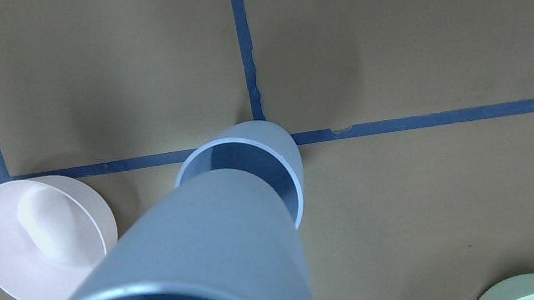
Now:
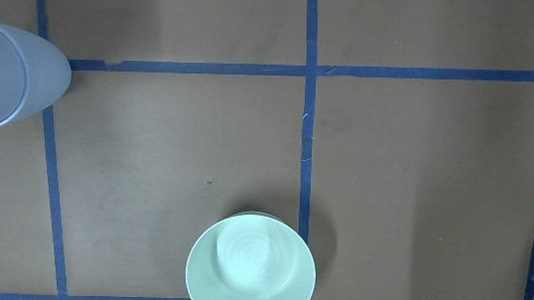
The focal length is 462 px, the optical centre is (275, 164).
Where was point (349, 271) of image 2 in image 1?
out of view
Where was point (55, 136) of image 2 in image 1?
hidden
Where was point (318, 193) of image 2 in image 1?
out of view
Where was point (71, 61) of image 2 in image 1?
[294, 135]
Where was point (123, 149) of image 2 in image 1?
[361, 223]
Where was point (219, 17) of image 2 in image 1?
[470, 52]
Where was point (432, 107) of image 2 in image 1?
out of view
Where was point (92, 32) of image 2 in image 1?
[313, 99]
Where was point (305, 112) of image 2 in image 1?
out of view
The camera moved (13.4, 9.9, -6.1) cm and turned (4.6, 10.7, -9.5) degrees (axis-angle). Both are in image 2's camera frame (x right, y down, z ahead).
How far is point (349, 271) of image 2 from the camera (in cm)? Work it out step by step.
Same point in image 1: out of view, so can't triangulate
Depth by eye ≈ 47.1 cm
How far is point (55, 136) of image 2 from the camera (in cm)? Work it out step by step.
Same point in image 1: hidden, so can't triangulate
Depth by eye ≈ 44.1 cm
